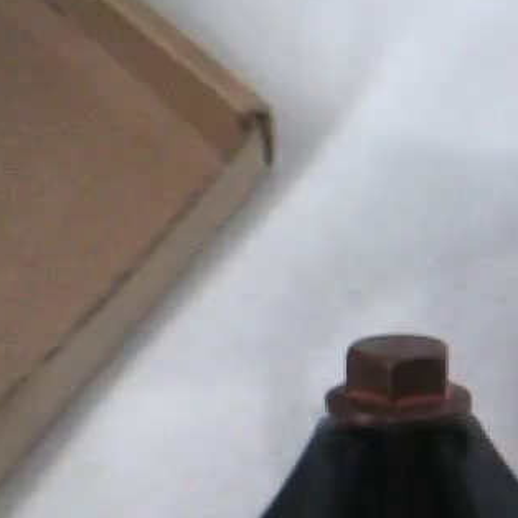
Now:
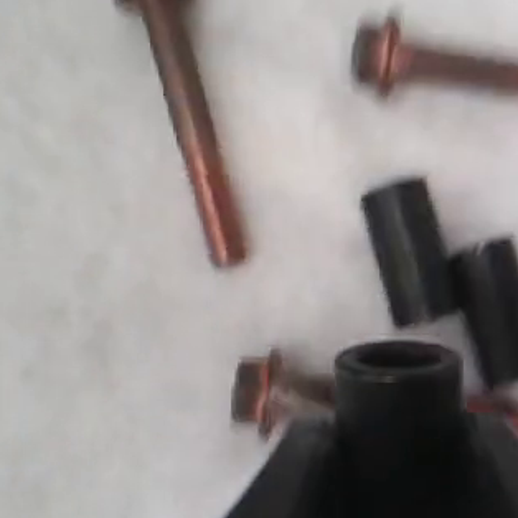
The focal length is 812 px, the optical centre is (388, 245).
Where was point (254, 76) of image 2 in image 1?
out of view
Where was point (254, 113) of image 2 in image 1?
out of view
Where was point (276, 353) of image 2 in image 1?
out of view
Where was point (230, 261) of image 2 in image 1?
out of view
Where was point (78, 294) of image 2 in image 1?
out of view
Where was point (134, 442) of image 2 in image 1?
out of view
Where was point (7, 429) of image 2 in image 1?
out of view
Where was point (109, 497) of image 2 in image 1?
out of view
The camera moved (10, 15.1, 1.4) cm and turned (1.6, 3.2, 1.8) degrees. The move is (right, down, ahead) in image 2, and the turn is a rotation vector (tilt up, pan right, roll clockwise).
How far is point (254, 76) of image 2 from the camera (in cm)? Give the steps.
In image 1: out of view, so can't triangulate
Estimated depth ≈ 18.9 cm
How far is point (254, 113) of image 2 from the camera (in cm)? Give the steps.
In image 1: out of view, so can't triangulate
Estimated depth ≈ 18.9 cm
